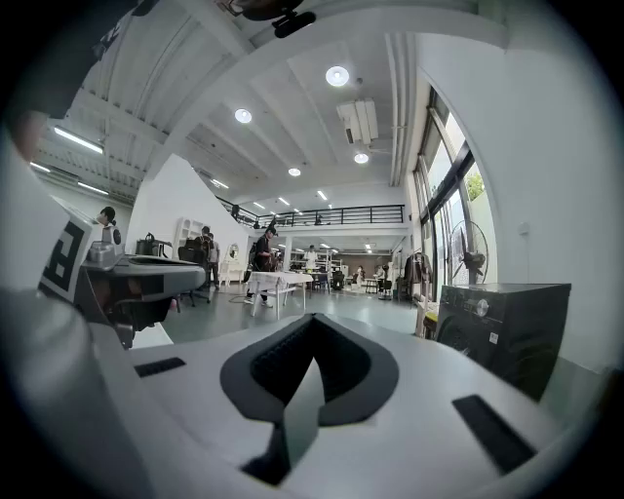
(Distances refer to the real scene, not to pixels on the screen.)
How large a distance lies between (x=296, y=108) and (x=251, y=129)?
1761mm

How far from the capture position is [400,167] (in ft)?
14.917

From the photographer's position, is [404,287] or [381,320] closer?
[381,320]

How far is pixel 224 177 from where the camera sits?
6464 mm

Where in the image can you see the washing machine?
(502, 331)

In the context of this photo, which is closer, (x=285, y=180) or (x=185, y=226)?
(x=185, y=226)

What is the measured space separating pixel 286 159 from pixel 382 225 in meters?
4.822

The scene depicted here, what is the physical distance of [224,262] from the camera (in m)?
4.584

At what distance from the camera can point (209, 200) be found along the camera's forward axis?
13.665 feet

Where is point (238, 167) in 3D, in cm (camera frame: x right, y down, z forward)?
(-360.6, -357.3, 598.8)

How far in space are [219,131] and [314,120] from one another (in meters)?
3.467

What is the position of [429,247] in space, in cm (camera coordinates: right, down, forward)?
(319.2, 9.8, 354.8)

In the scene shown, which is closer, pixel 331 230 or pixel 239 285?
pixel 239 285

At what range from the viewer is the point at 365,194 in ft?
19.368

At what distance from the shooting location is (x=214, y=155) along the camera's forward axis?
515.6 centimetres

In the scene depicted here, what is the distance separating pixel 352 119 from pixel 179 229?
5804 mm

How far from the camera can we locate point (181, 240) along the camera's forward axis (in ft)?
10.344

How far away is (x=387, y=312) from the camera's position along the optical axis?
2937 millimetres
